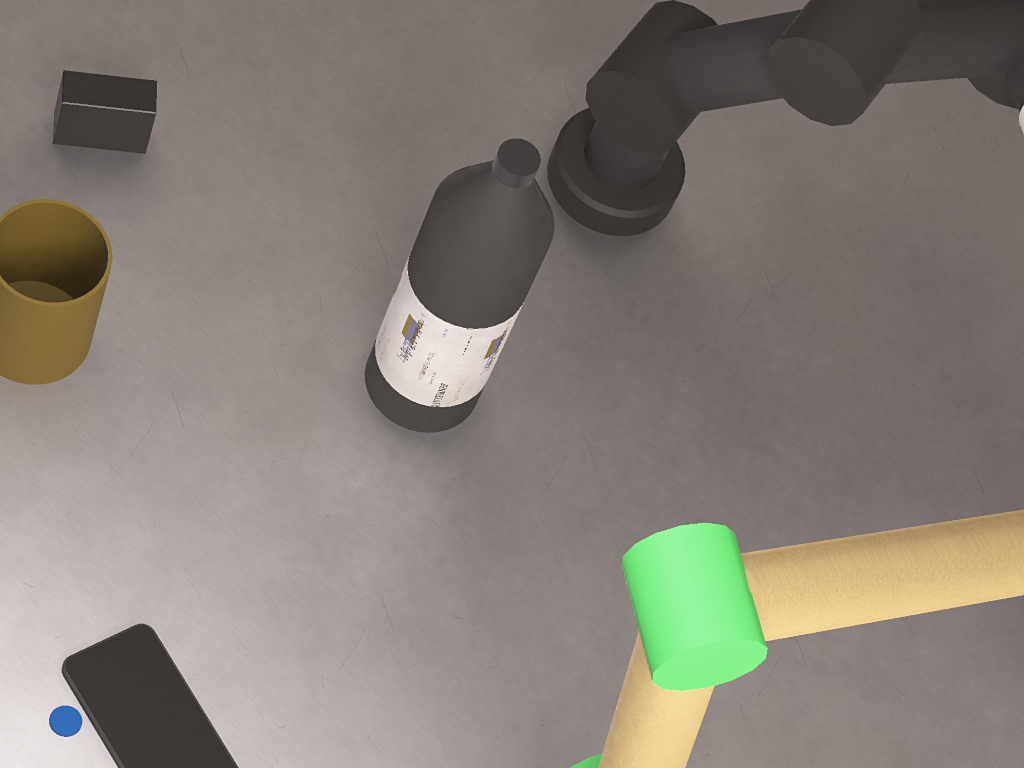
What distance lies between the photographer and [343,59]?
9.067ft

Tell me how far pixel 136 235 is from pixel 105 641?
341mm

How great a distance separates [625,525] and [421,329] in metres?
0.23

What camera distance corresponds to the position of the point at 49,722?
2431 millimetres

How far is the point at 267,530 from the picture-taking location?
2545mm

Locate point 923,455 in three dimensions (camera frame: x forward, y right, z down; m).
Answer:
(2.709, 0.316, 0.055)

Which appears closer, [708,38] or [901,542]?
[901,542]

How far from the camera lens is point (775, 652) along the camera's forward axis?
259.4 centimetres

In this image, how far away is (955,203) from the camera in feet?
9.30

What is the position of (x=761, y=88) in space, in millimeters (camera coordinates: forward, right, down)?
(2538, 179, -213)

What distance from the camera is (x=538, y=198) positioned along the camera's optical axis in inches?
94.91

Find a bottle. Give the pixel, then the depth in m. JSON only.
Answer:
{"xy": [461, 291], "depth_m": 2.446}

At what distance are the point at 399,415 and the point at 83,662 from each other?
313 mm

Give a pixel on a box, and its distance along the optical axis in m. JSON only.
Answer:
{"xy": [104, 112], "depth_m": 2.627}

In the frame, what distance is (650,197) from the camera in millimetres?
2724

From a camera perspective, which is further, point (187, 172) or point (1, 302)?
point (187, 172)

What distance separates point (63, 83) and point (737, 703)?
677mm

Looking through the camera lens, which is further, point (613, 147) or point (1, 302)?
point (613, 147)

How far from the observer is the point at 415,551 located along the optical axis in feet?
8.42
